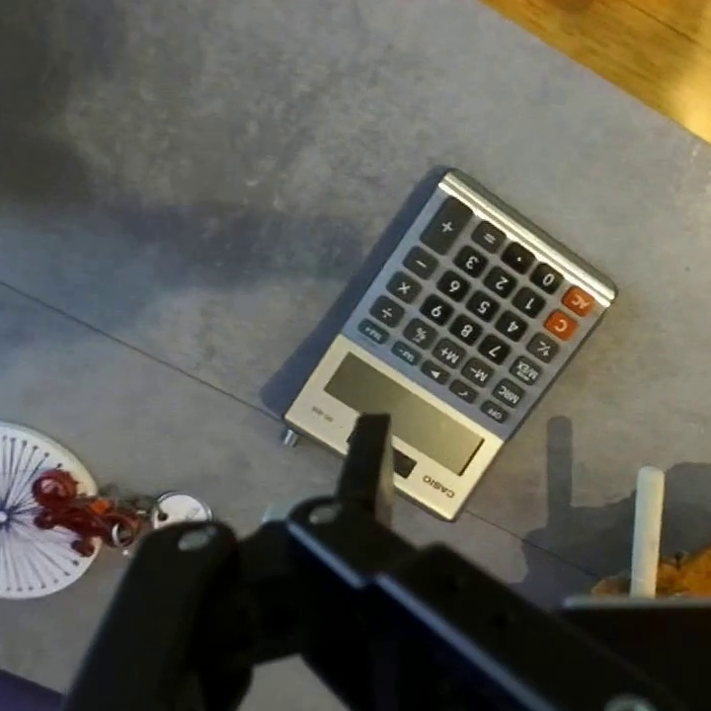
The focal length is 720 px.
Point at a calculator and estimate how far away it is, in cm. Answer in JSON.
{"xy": [482, 307], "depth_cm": 34.7}
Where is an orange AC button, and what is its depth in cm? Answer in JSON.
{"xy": [579, 302], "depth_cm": 34.7}
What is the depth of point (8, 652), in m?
0.422
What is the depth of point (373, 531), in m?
0.111
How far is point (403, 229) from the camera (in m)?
0.349
